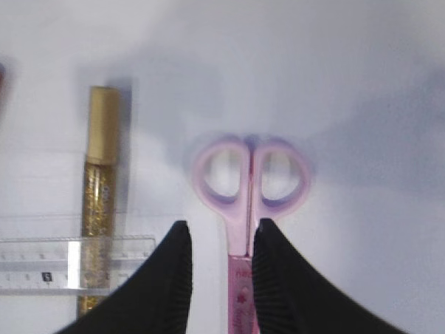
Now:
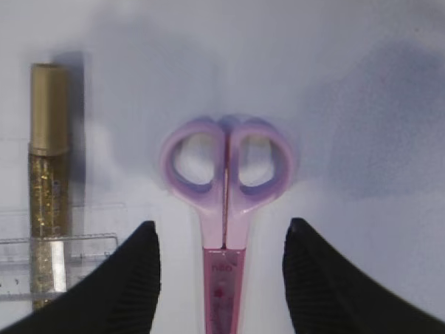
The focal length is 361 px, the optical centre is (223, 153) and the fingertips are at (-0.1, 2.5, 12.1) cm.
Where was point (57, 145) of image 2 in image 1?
[108, 156]
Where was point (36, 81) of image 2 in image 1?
[93, 101]
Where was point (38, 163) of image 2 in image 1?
[92, 171]
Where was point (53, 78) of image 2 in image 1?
[107, 99]
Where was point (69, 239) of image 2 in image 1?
[114, 239]
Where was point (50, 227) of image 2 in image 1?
[98, 228]
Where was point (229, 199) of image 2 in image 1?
[252, 211]
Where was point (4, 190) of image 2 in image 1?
[59, 196]
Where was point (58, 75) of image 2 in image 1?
[111, 96]
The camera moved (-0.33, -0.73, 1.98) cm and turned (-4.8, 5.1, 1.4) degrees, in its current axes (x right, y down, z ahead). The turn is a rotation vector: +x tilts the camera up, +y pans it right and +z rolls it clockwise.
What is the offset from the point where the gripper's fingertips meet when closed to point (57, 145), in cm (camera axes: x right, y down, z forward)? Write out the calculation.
Match in image 1: (108, 156)
Lens distortion: small
Corrected for the turn = (108, 156) rotated by (4.8, -5.1, -1.4) degrees = (71, 129)
Disparity in y = 129 - 145 = -16 px
Pixels from centre = 129 - 153 = -24 px
Depth = (focal length · move down - pixels from centre · move ahead) / disparity = (361 · (-0.73) - (-24) · 1.98) / (-16) = (-263.53 - (-47.52)) / (-16) = -216.01 / (-16) = 13.5 cm
Right of the camera = (x - centre x) · depth / focal length = (57 - 223) · 13.5 / 361 = -6.2 cm
Down from the camera = (y - centre y) · depth / focal length = (145 - 153) · 13.5 / 361 = -0.3 cm
Offset = (right, down, depth) - fingertips = (-6.2, -0.3, 13.5) - (-0.1, 2.5, 12.1) = (-6.1, -2.8, 1.4) cm
Between the fingers? no
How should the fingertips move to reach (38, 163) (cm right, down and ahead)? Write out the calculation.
Match in image 1: (92, 171)
Lens distortion: small
Corrected for the turn = (92, 171) rotated by (4.8, -5.1, -1.4) degrees = (55, 145)
Disparity in y = 145 - 163 = -18 px
Pixels from centre = 145 - 153 = -8 px
Depth = (focal length · move down - pixels from centre · move ahead) / disparity = (361 · (-0.73) - (-8) · 1.98) / (-18) = (-263.53 - (-15.84)) / (-18) = -247.69 / (-18) = 13.8 cm
Right of the camera = (x - centre x) · depth / focal length = (38 - 223) · 13.8 / 361 = -7.1 cm
Down from the camera = (y - centre y) · depth / focal length = (163 - 153) · 13.8 / 361 = 0.4 cm
Offset = (right, down, depth) - fingertips = (-7.1, 0.4, 13.8) - (-0.1, 2.5, 12.1) = (-7.0, -2.1, 1.7) cm
Between the fingers? no
